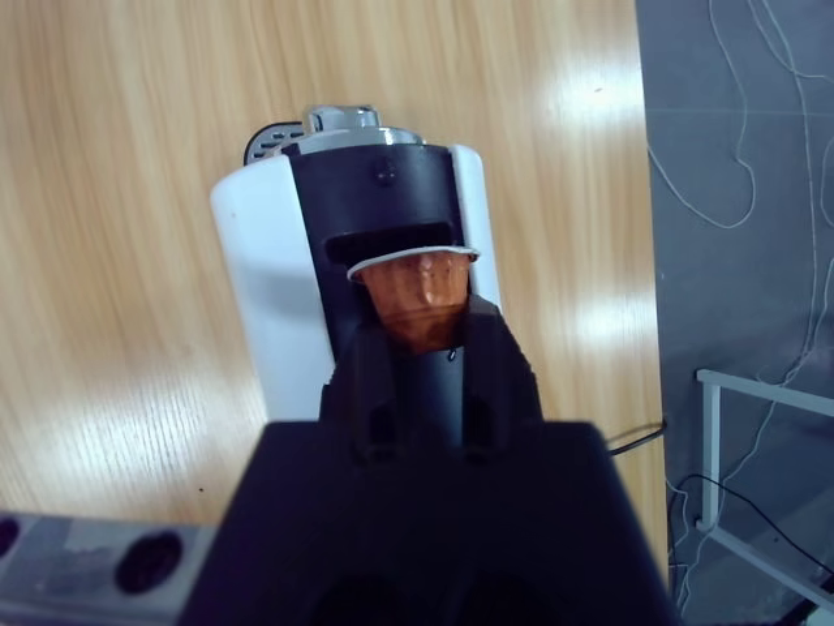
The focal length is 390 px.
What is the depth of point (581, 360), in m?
0.425
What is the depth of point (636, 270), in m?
0.437
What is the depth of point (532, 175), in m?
0.377
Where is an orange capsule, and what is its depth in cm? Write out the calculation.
Position in the image: (416, 298)
Edge pixels: (412, 250), (417, 352)
Apparent span = sqrt((417 - 412)^2 + (352 - 250)^2) = 102 px
Real span ≈ 2.8 cm
Depth = focal length * real span / apparent span = 390 * 2.8 / 102 = 10.7 cm
